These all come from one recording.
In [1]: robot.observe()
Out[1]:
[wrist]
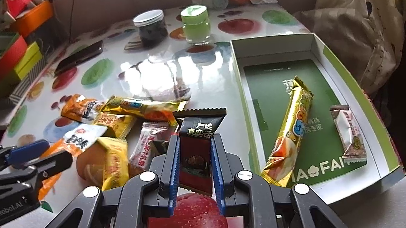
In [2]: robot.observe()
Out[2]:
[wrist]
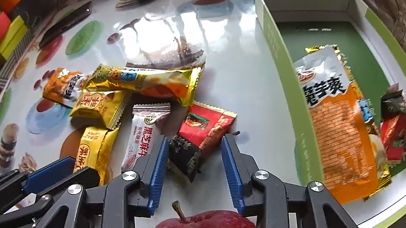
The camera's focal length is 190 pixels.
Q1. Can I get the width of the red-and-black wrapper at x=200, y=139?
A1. 3.0 centimeters

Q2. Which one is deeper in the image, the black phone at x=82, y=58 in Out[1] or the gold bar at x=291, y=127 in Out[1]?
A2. The black phone

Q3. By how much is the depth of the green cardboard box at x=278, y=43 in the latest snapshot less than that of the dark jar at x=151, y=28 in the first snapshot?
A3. 24.7 centimeters

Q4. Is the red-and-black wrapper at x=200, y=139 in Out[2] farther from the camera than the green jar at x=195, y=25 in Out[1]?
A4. No

